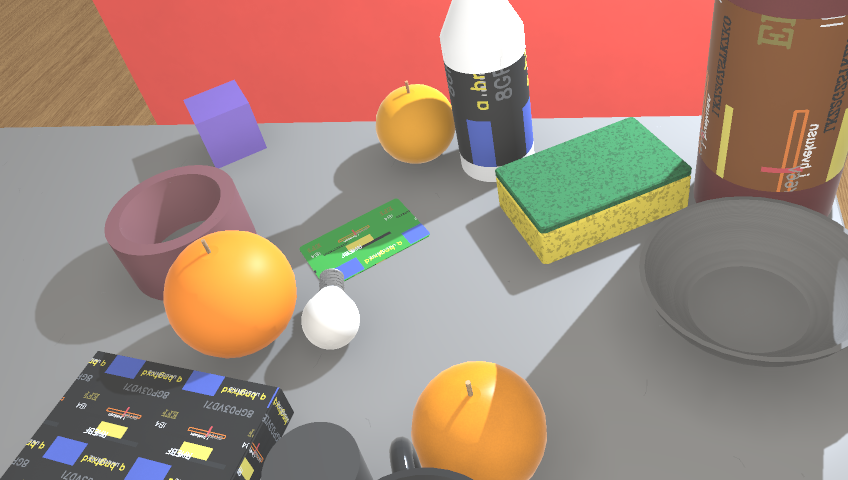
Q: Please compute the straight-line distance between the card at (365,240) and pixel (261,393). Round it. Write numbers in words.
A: fifteen centimetres
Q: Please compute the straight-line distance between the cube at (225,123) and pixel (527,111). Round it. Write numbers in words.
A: twenty-six centimetres
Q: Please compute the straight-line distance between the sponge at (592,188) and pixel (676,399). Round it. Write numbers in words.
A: fifteen centimetres
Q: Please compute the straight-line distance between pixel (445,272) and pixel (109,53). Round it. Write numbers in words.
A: two hundred thirty-eight centimetres
